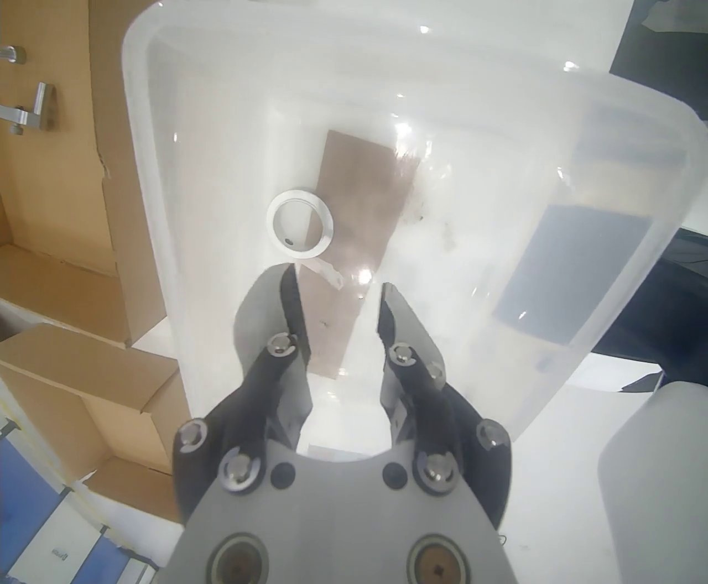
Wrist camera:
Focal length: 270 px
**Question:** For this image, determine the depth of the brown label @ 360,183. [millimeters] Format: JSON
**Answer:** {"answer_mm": 180}

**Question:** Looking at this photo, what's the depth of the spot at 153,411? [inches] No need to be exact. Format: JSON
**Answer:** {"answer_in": 10}

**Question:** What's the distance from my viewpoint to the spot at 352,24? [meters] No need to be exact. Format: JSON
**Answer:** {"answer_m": 0.14}

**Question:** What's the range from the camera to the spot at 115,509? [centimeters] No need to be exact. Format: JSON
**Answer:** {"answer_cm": 264}

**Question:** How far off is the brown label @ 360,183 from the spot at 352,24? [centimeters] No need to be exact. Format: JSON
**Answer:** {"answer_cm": 9}

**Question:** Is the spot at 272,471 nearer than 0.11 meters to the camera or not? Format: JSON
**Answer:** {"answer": true}

